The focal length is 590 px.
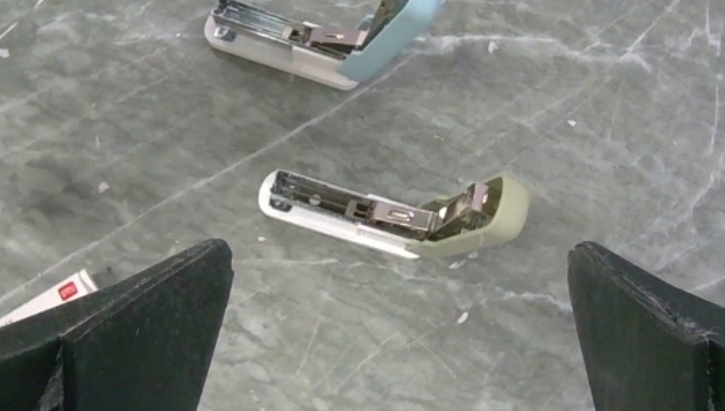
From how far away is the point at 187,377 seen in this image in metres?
0.129

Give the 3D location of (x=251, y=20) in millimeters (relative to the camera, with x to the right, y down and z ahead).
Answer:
(-69, -116, 371)

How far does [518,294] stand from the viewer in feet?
1.166

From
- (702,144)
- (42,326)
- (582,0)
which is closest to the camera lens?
(42,326)

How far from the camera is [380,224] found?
13.01 inches

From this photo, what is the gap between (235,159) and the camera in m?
0.371

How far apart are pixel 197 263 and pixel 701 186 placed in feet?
1.202

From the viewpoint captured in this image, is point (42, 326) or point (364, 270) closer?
point (42, 326)

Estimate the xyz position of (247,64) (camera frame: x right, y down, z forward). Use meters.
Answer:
(-0.074, -0.093, 0.389)

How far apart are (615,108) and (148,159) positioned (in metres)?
0.310

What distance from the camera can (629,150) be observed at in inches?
15.15

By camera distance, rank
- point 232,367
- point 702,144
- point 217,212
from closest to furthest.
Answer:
point 232,367 < point 217,212 < point 702,144

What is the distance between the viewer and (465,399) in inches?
13.31

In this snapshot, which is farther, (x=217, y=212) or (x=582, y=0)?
(x=582, y=0)

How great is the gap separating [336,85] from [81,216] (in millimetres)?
170

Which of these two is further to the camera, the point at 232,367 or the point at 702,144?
the point at 702,144

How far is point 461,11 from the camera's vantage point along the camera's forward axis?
40.8cm

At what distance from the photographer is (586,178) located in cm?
37.7

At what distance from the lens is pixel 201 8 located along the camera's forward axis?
0.399 meters

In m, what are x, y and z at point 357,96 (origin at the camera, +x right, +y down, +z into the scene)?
(-0.002, -0.072, 0.386)

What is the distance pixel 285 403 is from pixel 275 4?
0.841ft

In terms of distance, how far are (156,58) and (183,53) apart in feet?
0.056

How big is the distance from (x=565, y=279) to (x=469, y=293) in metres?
0.062
